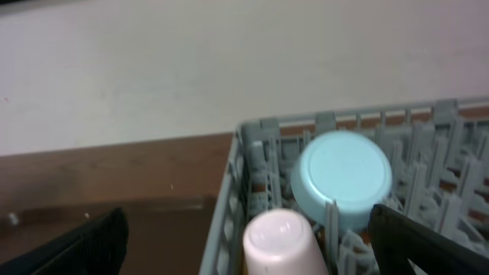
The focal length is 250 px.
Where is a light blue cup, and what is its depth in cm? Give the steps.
Location: (341, 173)
Endpoints: (313, 219), (368, 140)
Apparent span = √((368 - 313)² + (219 - 140)²) = 96 px
Actual span ≈ 10.9 cm
Distance from the camera = focal length × actual span / apparent span = 250 × 10.9 / 96 = 28.4 cm
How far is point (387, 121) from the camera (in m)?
0.412
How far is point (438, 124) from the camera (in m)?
0.390
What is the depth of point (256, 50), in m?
0.550
